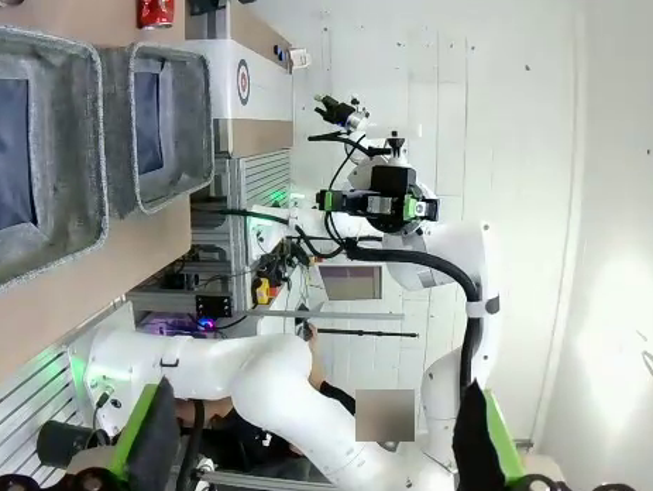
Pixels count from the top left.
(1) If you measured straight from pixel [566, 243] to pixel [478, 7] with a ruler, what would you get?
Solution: Around 1.64 m.
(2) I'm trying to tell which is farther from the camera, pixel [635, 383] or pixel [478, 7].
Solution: Pixel [478, 7] is further.
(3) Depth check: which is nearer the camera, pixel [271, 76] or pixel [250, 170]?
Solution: Pretty sure it's pixel [250, 170].
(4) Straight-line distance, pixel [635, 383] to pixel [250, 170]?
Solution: Somewhere around 2.15 m.
